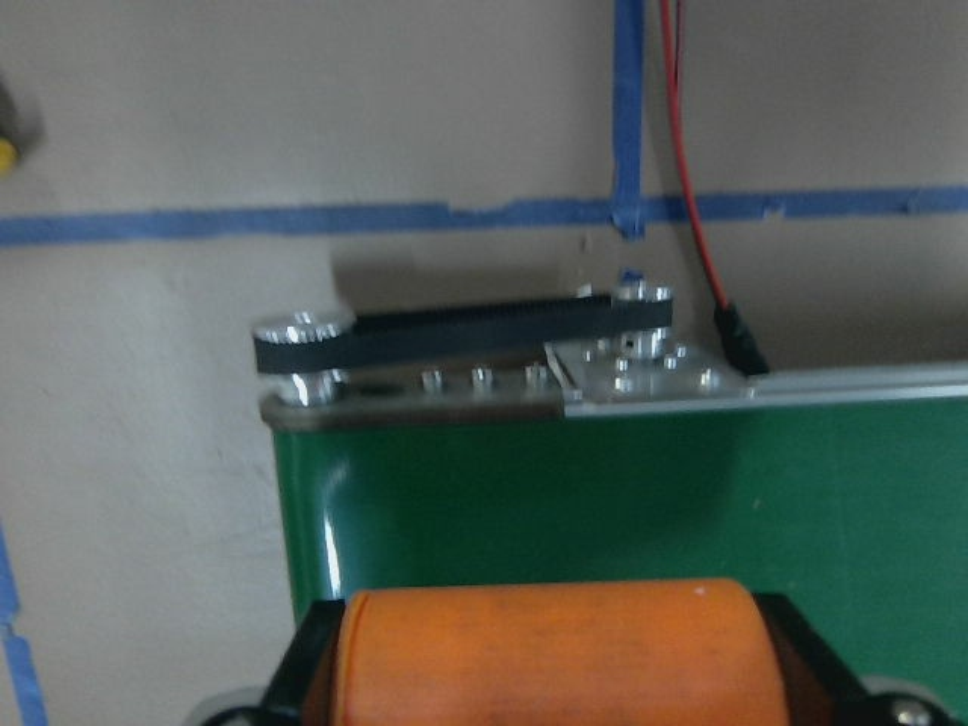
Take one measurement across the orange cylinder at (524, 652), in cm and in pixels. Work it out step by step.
Actual size: about 8.0 cm
Endpoints: (338, 652), (773, 652)
Apparent size = 773 - 338 = 435 px
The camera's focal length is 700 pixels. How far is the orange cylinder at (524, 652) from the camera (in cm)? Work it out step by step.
Depth = focal length * actual size / apparent size = 700 * 8.0 / 435 = 12.9 cm
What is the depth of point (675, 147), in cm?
24.1
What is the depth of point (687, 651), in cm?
12.6
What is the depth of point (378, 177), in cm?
23.8
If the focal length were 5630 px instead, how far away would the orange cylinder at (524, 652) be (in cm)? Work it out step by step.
Depth = focal length * actual size / apparent size = 5630 * 8.0 / 435 = 103.5 cm
